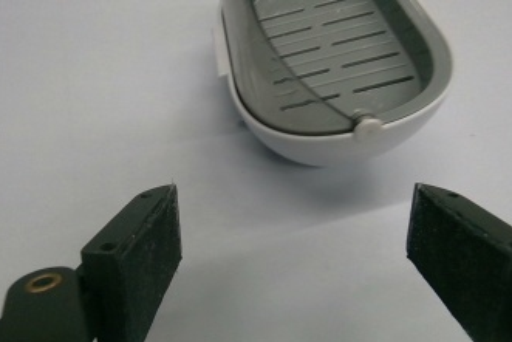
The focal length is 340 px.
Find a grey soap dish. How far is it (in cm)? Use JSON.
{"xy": [336, 65], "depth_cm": 15.5}
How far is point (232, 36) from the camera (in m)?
0.167
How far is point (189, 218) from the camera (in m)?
0.143
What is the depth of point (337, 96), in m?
0.145
